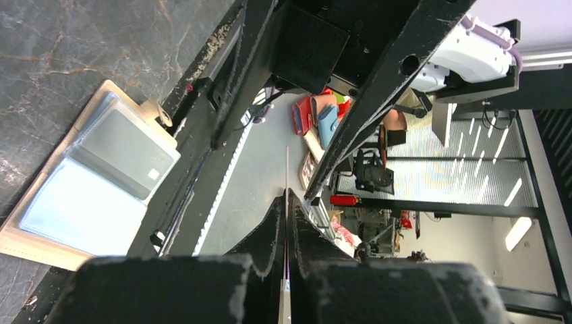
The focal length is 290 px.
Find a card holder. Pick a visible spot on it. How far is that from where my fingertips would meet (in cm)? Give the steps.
Where the fingertips would meet: at (286, 199), depth ≈ 14.9 cm
Card holder: at (30, 244), depth ≈ 21.2 cm
Forward = object depth - fingertip depth = 21.2 - 14.9 = 6.3 cm
Right of the fingertips ≈ -18.9 cm
Down from the fingertips ≈ 4.1 cm
Total distance = √(forward² + right² + down²) = √(6.3² + (-18.9)² + 4.1²) = 20.3 cm
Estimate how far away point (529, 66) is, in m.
0.689
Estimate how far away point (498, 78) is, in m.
0.404
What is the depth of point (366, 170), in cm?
412.4
